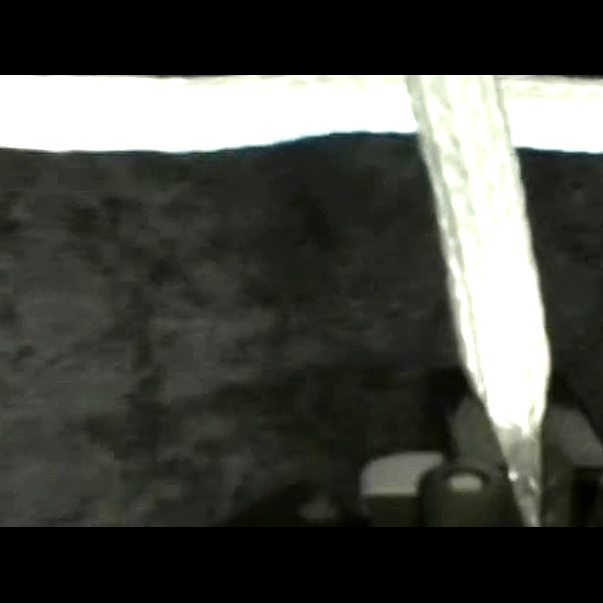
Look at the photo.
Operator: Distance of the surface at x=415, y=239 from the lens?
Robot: About 22.0 cm.
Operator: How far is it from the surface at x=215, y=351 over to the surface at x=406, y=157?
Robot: About 6.0 cm.
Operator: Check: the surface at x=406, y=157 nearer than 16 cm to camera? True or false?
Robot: False.
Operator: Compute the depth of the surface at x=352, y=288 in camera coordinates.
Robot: About 22.5 cm.
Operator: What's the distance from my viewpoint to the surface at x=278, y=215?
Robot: About 21.8 cm.
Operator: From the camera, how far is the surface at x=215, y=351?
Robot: About 23.0 cm.
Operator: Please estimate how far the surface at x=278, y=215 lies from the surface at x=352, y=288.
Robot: About 2.3 cm.
